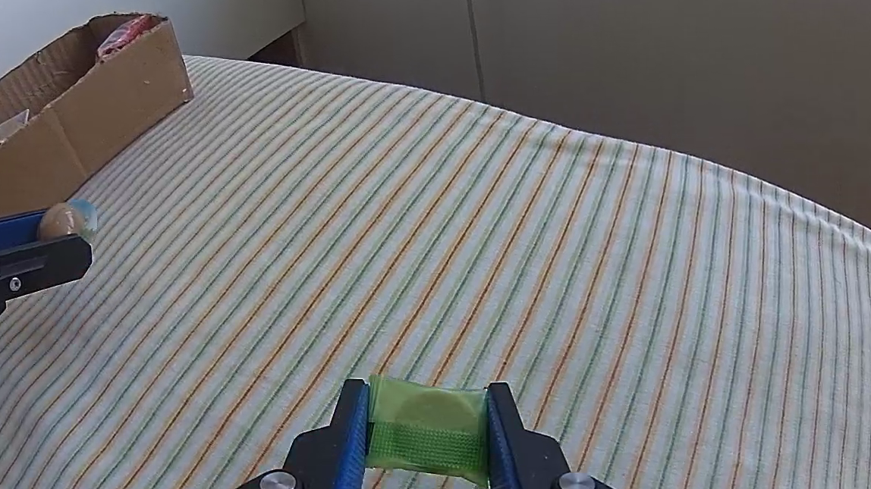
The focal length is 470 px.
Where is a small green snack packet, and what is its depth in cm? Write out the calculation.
Location: (423, 429)
Edges: (422, 471), (434, 387)
Apparent size = √((434 - 422)² + (471 - 387)²) = 85 px
Actual size ≈ 2.1 cm
Depth = focal length · actual size / apparent size = 470 · 2.1 / 85 = 11.6 cm
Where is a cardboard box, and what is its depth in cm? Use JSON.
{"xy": [86, 108], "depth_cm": 21.1}
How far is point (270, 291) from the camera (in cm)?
18.1
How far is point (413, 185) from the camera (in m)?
0.213
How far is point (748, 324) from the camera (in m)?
0.155
